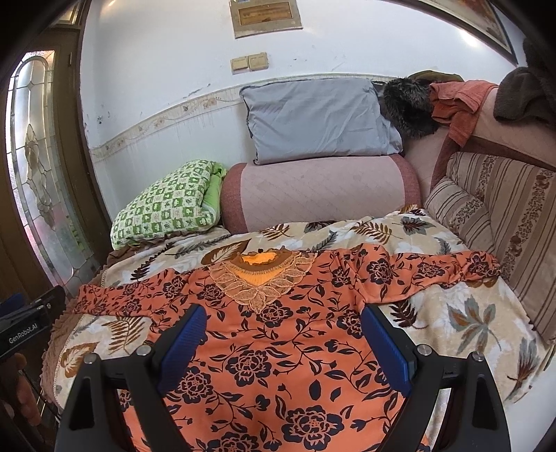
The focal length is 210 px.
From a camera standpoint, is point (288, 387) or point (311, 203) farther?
point (311, 203)

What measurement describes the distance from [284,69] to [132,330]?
1.106 m

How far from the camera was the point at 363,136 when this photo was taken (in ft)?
2.426

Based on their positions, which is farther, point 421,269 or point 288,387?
point 421,269

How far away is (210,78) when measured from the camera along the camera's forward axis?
2.399ft

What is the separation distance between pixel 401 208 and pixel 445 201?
0.185 m

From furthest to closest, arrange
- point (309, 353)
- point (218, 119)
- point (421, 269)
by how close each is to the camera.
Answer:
point (218, 119)
point (421, 269)
point (309, 353)

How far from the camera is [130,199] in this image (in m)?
1.021

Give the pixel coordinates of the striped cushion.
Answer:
(504,223)

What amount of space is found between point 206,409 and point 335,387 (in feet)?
0.618

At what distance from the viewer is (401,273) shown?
414 millimetres

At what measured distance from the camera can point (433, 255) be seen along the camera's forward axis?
436 mm

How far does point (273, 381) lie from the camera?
0.264 meters

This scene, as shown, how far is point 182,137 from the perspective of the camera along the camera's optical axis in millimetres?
868

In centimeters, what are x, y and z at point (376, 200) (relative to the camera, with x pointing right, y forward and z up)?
(35.4, 72.2, 16.2)

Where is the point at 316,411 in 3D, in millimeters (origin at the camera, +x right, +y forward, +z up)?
(47, 216, -221)

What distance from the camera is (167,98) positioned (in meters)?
0.759

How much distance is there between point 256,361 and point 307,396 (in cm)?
9.8
